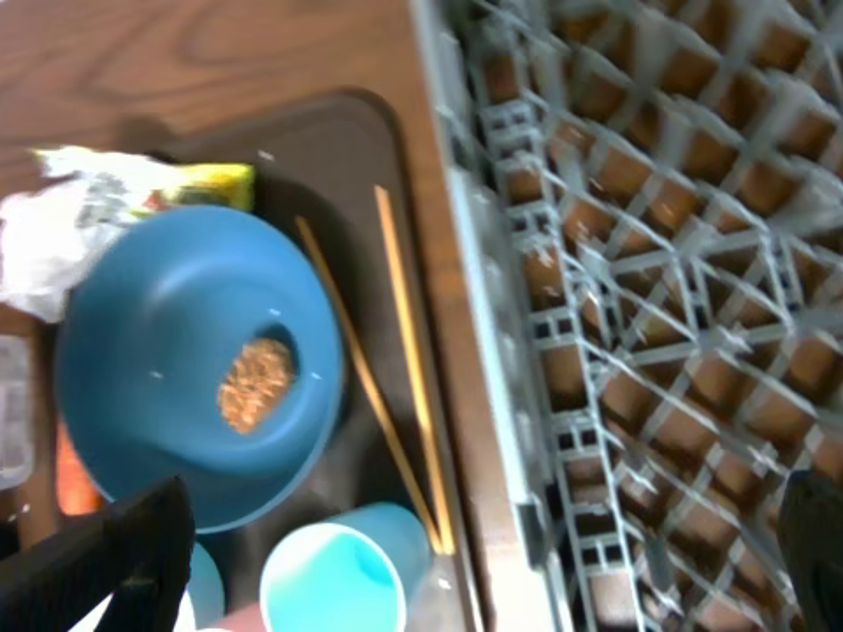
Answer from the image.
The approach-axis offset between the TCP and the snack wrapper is 323mm.
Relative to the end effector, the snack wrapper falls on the left.
